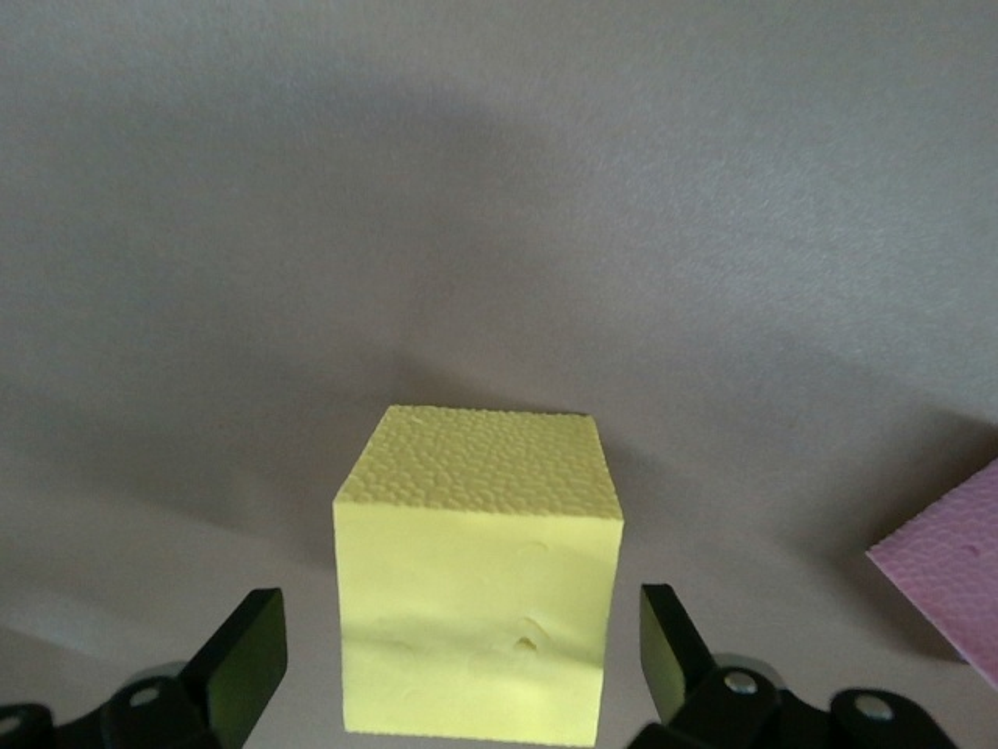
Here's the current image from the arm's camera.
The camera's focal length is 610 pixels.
the pink cube located at 951,570 in-plane TCP correction (centimeters; positive means right and down) = [+13.7, -0.5]
fingertip aim correction toward the yellow cube located at 474,532 (centimeters; positive means right and down) = [+0.5, -3.1]
the yellow cube located at 474,532 distance from viewpoint (centimeters) = 12.7
depth reading for the pink cube located at 951,570 (centimeters) = 16.8
